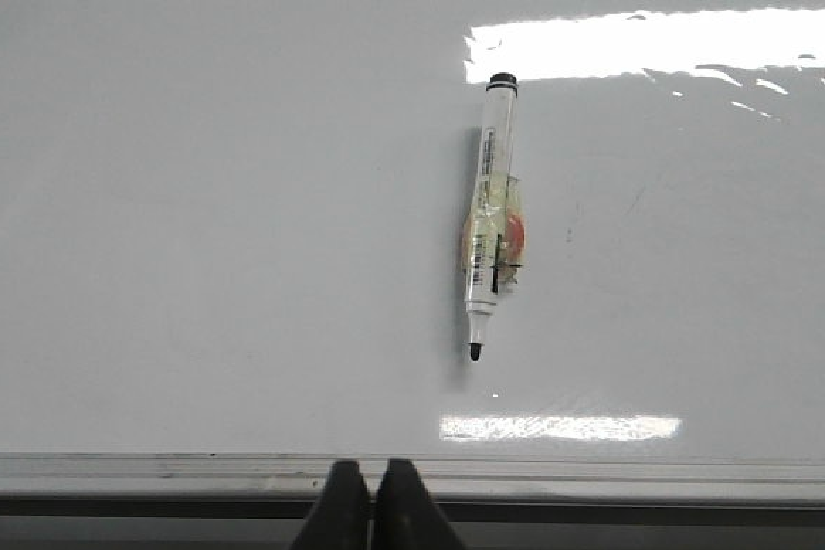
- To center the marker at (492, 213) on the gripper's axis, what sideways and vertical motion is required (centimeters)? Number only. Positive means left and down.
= [-5.9, -0.1]
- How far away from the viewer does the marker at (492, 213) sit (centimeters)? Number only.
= 32.4
